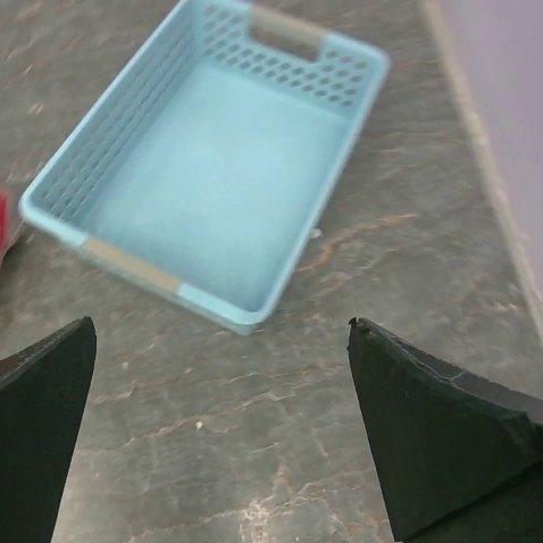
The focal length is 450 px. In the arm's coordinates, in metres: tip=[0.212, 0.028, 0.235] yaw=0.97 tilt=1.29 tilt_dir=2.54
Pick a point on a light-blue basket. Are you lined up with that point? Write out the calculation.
Light-blue basket: pixel (197, 175)
Where the gripper would land if it went straight down: (222, 404)
Error right in the image ~ -0.026 m
Error up in the image ~ 0.222 m
Image right, in the arm's axes = (cos(yaw), sin(yaw)) = (cos(0.97), sin(0.97)) = (0.565, 0.825)
Image up, in the arm's axes = (-sin(yaw), cos(yaw)) = (-0.825, 0.565)
Move = error right * image right + error up * image up = -0.026 * (0.565, 0.825) + 0.222 * (-0.825, 0.565) = (-0.198, 0.104) m
New position = tip + move = (0.212, 0.028) + (-0.198, 0.104) = (0.014, 0.132) m
Distance to move = sqrt((-0.198)**2 + 0.104**2) = 0.224 m
Lined up (within 0.02 m)? 0.224 >= 0.02, so no
